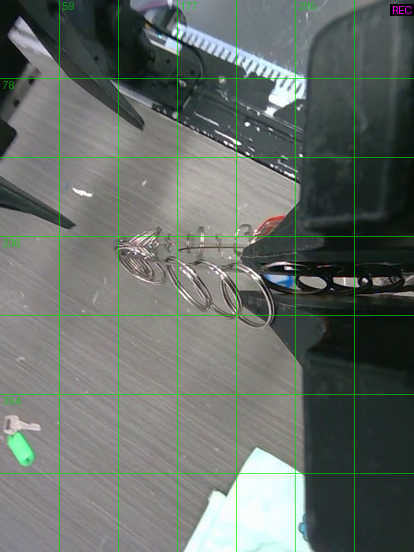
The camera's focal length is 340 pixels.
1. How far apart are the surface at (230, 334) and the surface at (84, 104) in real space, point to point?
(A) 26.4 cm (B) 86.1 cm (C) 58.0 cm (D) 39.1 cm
D
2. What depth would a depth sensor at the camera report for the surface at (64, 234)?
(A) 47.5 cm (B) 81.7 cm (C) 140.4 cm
A
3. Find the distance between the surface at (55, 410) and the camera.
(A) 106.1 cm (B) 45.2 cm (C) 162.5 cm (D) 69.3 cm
B
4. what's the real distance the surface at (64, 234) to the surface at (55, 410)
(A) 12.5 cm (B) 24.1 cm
B
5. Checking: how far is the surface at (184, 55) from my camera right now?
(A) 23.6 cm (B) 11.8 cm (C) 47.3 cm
C
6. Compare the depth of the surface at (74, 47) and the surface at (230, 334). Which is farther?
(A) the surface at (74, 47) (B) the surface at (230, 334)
B
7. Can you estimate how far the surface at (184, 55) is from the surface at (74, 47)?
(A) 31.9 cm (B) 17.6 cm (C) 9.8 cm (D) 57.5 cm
A
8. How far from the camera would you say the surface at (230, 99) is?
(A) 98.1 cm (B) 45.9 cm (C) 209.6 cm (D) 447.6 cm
B
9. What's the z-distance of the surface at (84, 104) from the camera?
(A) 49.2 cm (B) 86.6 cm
A
